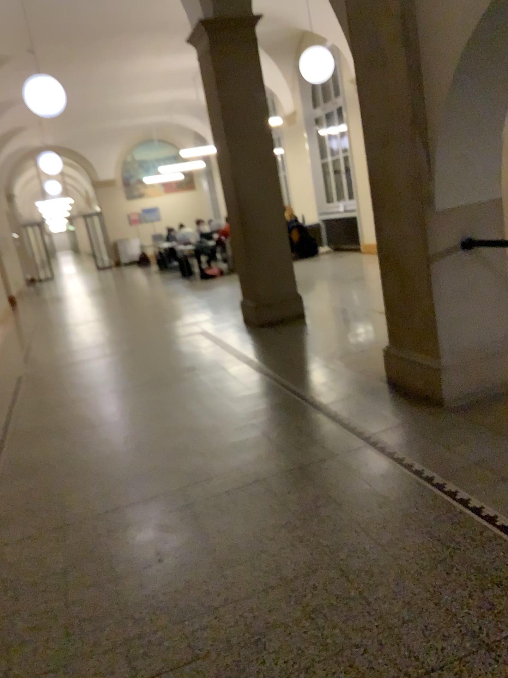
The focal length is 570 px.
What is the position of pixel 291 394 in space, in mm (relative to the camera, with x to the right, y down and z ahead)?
(277, 456, 4102)

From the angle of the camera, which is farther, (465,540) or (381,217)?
(381,217)

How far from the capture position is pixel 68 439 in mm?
3990

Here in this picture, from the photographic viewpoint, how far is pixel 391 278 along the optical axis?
351cm

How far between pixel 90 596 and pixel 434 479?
5.12 feet

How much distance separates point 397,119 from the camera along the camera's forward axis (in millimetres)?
3227

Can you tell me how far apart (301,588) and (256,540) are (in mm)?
380

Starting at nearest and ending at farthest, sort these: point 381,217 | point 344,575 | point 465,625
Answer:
point 465,625, point 344,575, point 381,217

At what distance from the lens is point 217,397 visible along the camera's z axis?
14.2 ft

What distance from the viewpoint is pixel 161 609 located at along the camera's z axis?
6.84 feet

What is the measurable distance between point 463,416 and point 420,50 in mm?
2003

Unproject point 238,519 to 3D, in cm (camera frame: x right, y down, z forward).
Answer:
(-7, 86, 259)

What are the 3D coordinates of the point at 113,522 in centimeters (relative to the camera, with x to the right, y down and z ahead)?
(-68, 92, 276)

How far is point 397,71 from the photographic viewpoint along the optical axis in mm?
3127

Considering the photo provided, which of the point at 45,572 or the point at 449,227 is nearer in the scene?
the point at 45,572

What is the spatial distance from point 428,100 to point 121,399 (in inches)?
124

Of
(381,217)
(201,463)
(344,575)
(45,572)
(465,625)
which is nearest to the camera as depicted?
(465,625)

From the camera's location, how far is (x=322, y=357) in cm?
479

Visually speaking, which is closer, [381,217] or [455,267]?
[455,267]

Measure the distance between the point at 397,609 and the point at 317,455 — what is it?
1244 millimetres

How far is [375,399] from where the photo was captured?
12.1 ft

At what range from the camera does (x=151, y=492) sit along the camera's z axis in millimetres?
3000

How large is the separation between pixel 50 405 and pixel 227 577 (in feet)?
10.2
